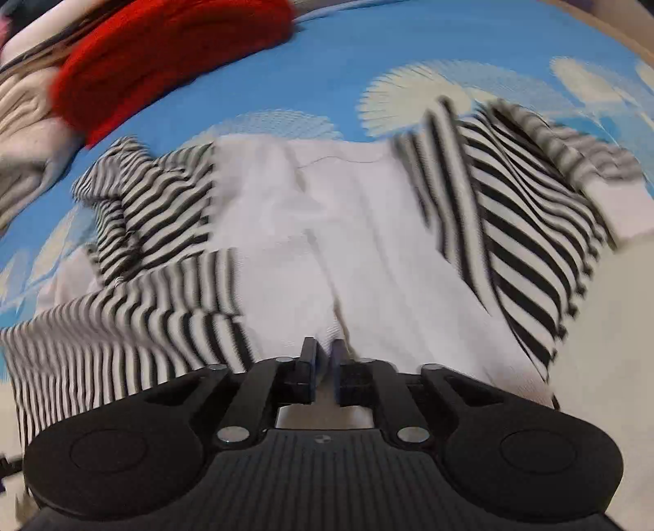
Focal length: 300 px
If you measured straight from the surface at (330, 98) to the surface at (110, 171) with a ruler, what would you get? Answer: 310 mm.
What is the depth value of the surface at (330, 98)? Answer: 351 mm.
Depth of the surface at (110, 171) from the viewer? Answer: 320 mm.
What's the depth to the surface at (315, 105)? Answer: 351 mm.
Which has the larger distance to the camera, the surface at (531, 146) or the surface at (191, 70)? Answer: The surface at (191, 70).
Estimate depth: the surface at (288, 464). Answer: 49 mm.
